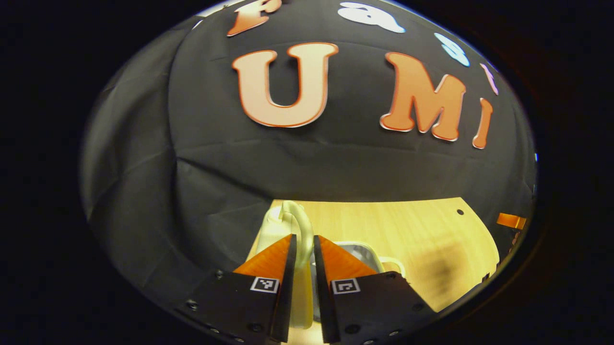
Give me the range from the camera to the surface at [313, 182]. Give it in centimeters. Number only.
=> 63.6
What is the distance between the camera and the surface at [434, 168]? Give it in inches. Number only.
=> 21.4
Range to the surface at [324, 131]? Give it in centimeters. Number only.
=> 48.2
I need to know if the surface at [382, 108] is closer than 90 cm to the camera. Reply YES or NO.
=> YES
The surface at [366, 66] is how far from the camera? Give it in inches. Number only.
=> 12.4
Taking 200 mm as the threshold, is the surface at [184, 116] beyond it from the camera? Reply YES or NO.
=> YES
